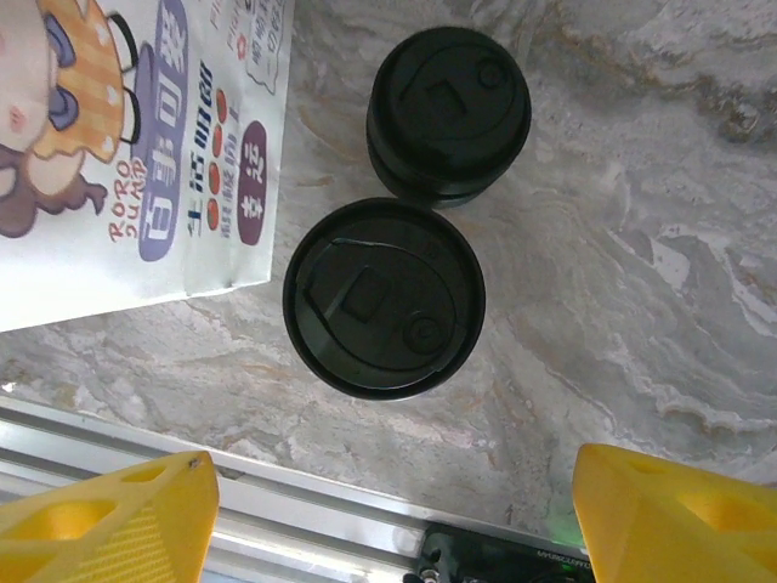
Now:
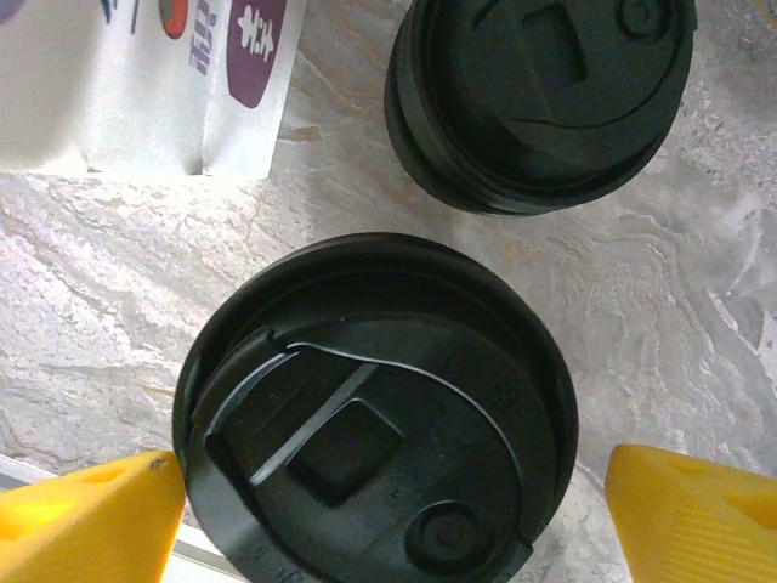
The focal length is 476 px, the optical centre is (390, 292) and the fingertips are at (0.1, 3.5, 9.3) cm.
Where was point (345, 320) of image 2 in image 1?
[355, 224]
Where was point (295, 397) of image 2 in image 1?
[339, 270]
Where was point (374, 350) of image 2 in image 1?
[369, 240]
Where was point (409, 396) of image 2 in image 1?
[390, 260]
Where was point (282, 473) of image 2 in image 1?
[338, 310]
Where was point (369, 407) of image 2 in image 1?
[374, 269]
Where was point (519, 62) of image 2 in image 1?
[429, 113]
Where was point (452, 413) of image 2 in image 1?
[410, 265]
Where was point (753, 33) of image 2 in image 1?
[584, 69]
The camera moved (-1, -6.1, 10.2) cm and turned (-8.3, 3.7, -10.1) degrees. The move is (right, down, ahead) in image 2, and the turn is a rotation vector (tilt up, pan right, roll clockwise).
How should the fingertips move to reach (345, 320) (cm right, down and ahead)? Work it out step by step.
Match in image 1: (355, 224)
Lens distortion: small
With the camera's turn undone = (355, 224) rotated by (8.3, -3.7, 10.1) degrees = (342, 143)
Disparity in y = 143 - 320 = -177 px
Pixels from centre = 143 - 292 = -149 px
Depth = (focal length * move down - pixels from centre * move ahead) / disparity = (476 * (-6.1) - (-149) * 10.2) / (-177) = (-2903.6 - (-1519.8)) / (-177) = -1383.8 / (-177) = 7.8 cm
Right of the camera = (x - centre x) * depth / focal length = (345 - 390) * 7.8 / 476 = -0.7 cm
Down from the camera = (y - centre y) * depth / focal length = (320 - 292) * 7.8 / 476 = 0.5 cm
From the fingertips = (right, down, depth) - fingertips = (-0.7, 0.5, 7.8) - (0.1, 3.5, 9.3) = (-0.8, -3.0, -1.5) cm
Between the fingers? no
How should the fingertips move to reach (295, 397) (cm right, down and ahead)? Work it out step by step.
Match in image 1: (339, 270)
Lens distortion: small
With the camera's turn undone = (339, 270) rotated by (8.3, -3.7, 10.1) degrees = (317, 188)
Disparity in y = 188 - 397 = -209 px
Pixels from centre = 188 - 292 = -104 px
Depth = (focal length * move down - pixels from centre * move ahead) / disparity = (476 * (-6.1) - (-104) * 10.2) / (-209) = (-2903.6 - (-1060.8)) / (-209) = -1842.8 / (-209) = 8.8 cm
Right of the camera = (x - centre x) * depth / focal length = (295 - 390) * 8.8 / 476 = -1.8 cm
Down from the camera = (y - centre y) * depth / focal length = (397 - 292) * 8.8 / 476 = 1.9 cm
From the fingertips = (right, down, depth) - fingertips = (-1.8, 1.9, 8.8) - (0.1, 3.5, 9.3) = (-1.9, -1.6, -0.5) cm
Between the fingers? maybe
